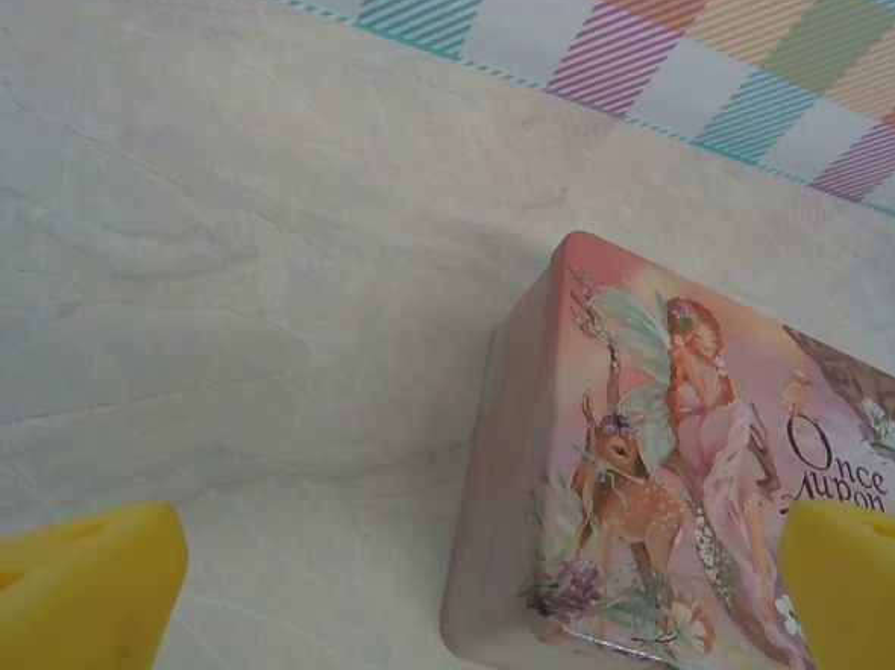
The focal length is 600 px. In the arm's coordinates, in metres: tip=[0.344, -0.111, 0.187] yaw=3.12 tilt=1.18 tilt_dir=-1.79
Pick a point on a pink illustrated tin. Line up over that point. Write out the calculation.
Pink illustrated tin: at (690, 458)
Where the gripper would land: below the image
Error right in the image ~ 0.130 m
Error up in the image ~ 0.070 m
Image right, in the arm's axes = (cos(yaw), sin(yaw)) = (cos(3.12), sin(3.12)) = (-1.000, 0.022)
Image up, in the arm's axes = (-sin(yaw), cos(yaw)) = (-0.022, -1.000)
Move = error right * image right + error up * image up = 0.130 * (-1.000, 0.022) + 0.070 * (-0.022, -1.000) = (-0.132, -0.067) m
New position = tip + move = (0.344, -0.111) + (-0.132, -0.067) = (0.212, -0.178) m
Distance to move = sqrt((-0.132)**2 + (-0.067)**2) = 0.148 m
Already lined up (within 0.02 m)? 0.148 >= 0.02, so no
